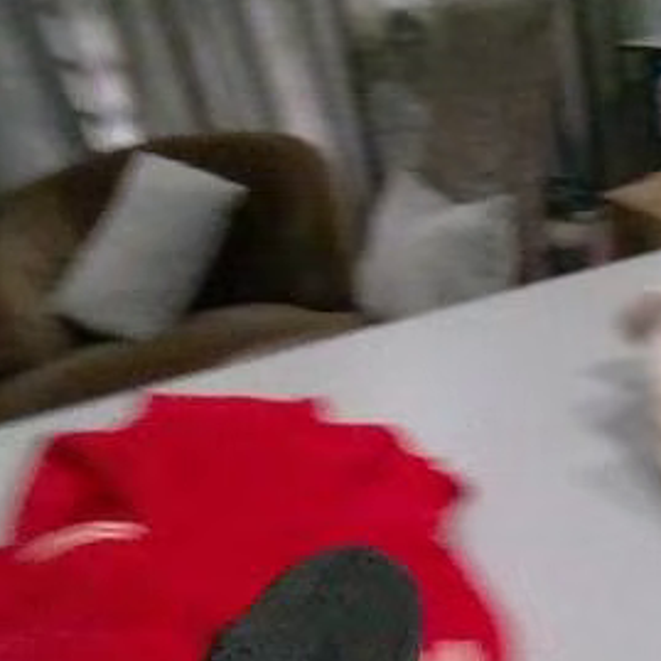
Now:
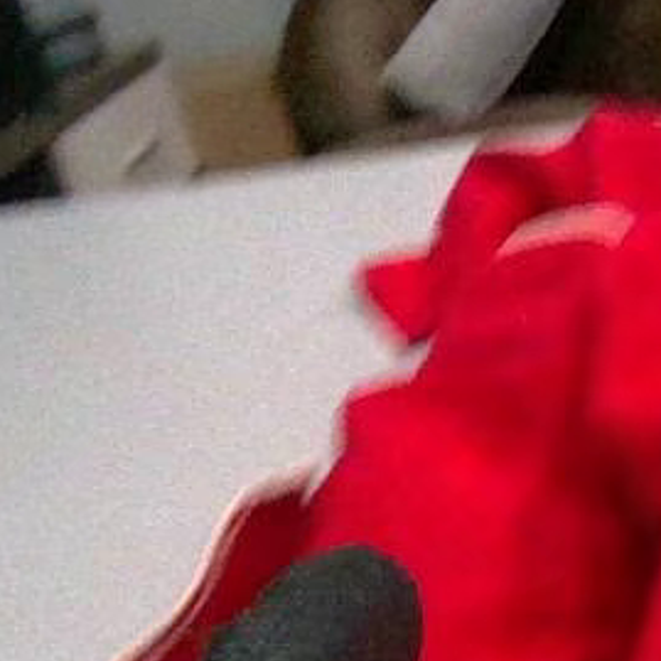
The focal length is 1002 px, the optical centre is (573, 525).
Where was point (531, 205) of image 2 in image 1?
[90, 491]
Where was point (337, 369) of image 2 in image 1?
out of view
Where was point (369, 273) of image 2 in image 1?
out of view
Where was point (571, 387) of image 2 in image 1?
out of view
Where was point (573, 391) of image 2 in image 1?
out of view
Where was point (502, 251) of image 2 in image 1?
[28, 559]
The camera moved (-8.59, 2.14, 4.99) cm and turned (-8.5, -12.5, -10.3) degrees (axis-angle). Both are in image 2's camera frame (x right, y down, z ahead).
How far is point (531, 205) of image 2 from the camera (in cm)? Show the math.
Match in image 1: (90, 491)
Lens distortion: small
Without the rotation = (90, 491) rotated by (8.5, 12.5, 10.3) degrees = (355, 286)
Parallax in x = 355 − 531 = -176 px
Pixels from centre = 355 − 573 = -218 px
Depth = (focal length × move right − pixels from centre × move ahead) ÷ parallax = (1002 × (-8.59) − (-218) × 4.99) ÷ (-176) = (-8607.18 − (-1087.82)) ÷ (-176) = -7519.36 ÷ (-176) = 42.7 cm
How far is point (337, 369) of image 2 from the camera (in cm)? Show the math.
Match in image 1: out of view, so can't triangulate
Depth by eye ≈ 39.1 cm
